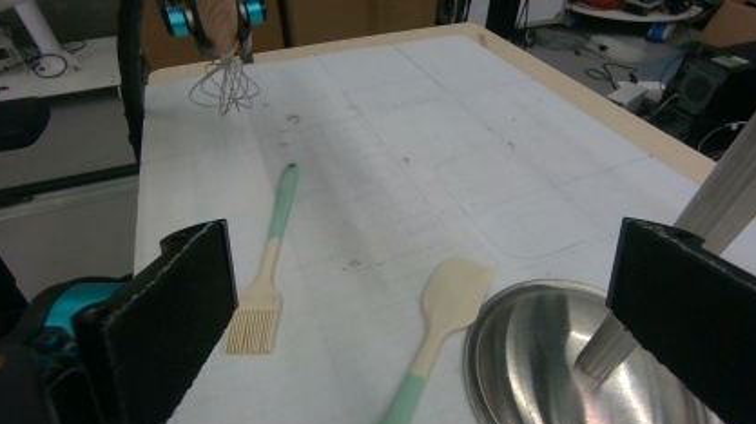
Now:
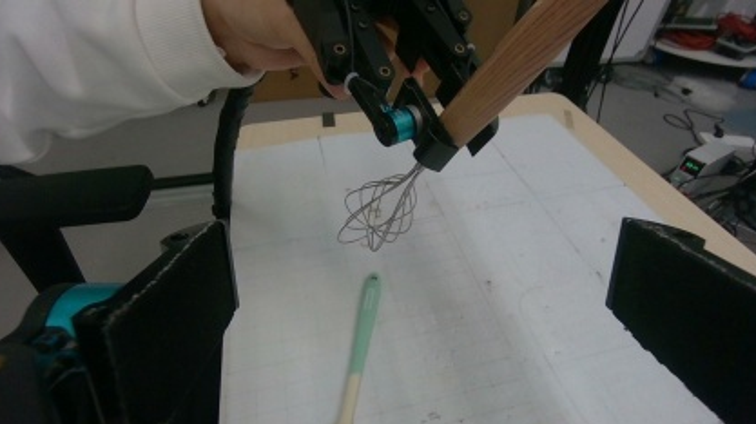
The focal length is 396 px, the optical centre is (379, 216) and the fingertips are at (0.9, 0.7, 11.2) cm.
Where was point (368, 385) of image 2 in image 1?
[288, 247]
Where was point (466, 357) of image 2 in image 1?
[386, 216]
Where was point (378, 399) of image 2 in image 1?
[298, 257]
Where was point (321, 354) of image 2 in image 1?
[240, 230]
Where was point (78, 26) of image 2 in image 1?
out of view
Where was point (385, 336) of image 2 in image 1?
[304, 209]
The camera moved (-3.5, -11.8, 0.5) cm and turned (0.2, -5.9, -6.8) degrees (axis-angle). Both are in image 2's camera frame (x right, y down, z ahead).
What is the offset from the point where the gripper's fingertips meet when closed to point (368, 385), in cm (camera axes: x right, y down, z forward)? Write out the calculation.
In image 1: (288, 247)
Lens distortion: small
Without the rotation = (288, 247) rotated by (-0.2, 5.9, 6.8) degrees = (327, 239)
Disparity in y = 239 - 385 = -146 px
Pixels from centre = 239 - 216 = 23 px
Depth = (focal length · move down - pixels from centre · move ahead) / disparity = (396 · (-11.8) - 23 · 0.5) / (-146) = (-4672.8 - 11.5) / (-146) = -4684.3 / (-146) = 32.1 cm
Right of the camera = (x - centre x) · depth / focal length = (368 - 379) · 32.1 / 396 = -0.9 cm
Down from the camera = (y - centre y) · depth / focal length = (385 - 216) · 32.1 / 396 = 13.7 cm
From the fingertips = (right, down, depth) - fingertips = (-0.9, 13.7, 32.1) - (0.9, 0.7, 11.2) = (-1.8, 13.0, 20.9) cm
Would closing now pinch that exact spot? no
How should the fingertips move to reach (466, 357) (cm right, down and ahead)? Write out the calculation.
In image 1: (386, 216)
Lens distortion: small
Without the rotation = (386, 216) rotated by (-0.2, 5.9, 6.8) degrees = (427, 221)
Disparity in y = 221 - 357 = -136 px
Pixels from centre = 221 - 216 = 5 px
Depth = (focal length · move down - pixels from centre · move ahead) / disparity = (396 · (-11.8) - 5 · 0.5) / (-136) = (-4672.8 - 2.5) / (-136) = -4675.3 / (-136) = 34.4 cm
Right of the camera ≈ 7.6 cm
Down from the camera ≈ 12.4 cm
From the fingertips = (right, down, depth) - fingertips = (7.6, 12.4, 34.4) - (0.9, 0.7, 11.2) = (6.7, 11.7, 23.2) cm
Would closing now pinch that exact spot? no
